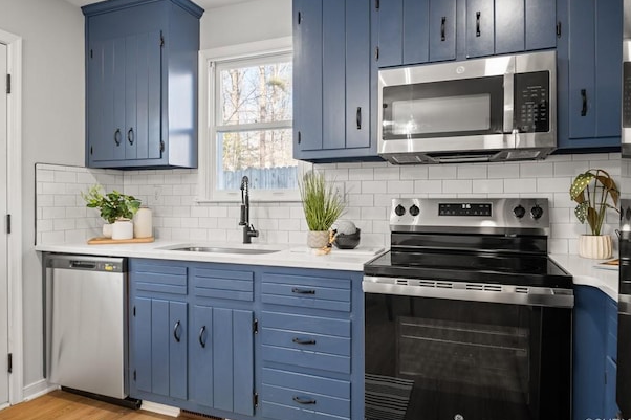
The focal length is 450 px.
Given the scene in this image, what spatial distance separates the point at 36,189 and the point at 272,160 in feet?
5.00

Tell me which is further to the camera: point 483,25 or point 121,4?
point 121,4

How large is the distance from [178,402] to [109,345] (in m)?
0.54

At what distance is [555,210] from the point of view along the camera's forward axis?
2.35 m

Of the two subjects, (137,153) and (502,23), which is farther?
(137,153)

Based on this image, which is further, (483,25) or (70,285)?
(70,285)

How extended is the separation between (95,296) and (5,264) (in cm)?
60

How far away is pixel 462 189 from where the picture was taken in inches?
99.0

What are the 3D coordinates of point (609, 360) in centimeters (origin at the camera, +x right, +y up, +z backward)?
(104, -53, -158)

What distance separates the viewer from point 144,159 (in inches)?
119

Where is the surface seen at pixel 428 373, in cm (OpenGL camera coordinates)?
(48, -70, -190)

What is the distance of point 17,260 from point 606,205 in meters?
3.33

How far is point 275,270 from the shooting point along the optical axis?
7.30ft

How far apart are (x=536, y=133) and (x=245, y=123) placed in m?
1.88

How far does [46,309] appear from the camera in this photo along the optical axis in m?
2.85

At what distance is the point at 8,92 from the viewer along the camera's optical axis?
2.71 metres

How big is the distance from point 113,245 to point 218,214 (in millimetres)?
709

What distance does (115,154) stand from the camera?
3.12 metres

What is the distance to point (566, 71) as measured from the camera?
2053mm

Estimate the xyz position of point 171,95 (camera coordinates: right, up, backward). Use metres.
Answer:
(-0.96, 0.76, -2.96)

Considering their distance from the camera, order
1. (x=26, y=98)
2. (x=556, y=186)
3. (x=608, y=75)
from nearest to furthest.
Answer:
(x=608, y=75), (x=556, y=186), (x=26, y=98)

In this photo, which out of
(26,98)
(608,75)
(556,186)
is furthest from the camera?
(26,98)

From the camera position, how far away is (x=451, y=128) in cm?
217
